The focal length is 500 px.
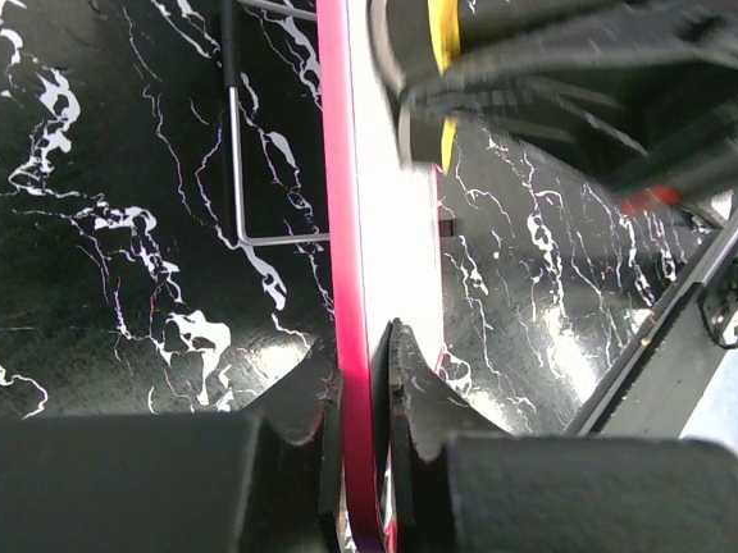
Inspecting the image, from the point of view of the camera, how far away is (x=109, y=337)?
27.4 cm

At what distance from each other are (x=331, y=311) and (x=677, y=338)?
0.484 meters

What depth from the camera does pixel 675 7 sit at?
11.5 centimetres

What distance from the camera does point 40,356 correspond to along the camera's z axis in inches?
10.10

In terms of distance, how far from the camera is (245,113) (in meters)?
0.314

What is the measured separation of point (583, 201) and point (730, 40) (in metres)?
0.419

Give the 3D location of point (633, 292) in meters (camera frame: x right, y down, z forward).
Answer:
(0.300, 0.018, 0.558)

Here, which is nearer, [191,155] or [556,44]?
[556,44]

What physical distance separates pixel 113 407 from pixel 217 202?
5.11 inches

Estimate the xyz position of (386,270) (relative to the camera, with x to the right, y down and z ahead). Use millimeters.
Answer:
(5, -2, 132)

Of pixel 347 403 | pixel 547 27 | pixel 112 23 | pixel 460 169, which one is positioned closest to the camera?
pixel 347 403

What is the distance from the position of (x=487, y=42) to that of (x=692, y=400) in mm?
661

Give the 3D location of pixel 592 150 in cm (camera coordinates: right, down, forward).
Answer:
(7.2, -4.0, 15.8)

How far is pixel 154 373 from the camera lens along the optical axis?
0.940 feet

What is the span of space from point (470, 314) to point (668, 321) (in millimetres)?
336

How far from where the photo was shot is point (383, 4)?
116 millimetres

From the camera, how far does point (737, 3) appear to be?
0.109 metres

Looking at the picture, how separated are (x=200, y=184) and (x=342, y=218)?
22.0 cm

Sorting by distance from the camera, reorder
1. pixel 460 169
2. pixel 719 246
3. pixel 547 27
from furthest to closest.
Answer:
pixel 719 246 → pixel 460 169 → pixel 547 27

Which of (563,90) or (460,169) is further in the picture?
(460,169)

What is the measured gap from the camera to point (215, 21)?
30.4cm

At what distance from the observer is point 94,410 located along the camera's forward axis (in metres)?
0.270

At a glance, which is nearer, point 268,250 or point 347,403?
point 347,403
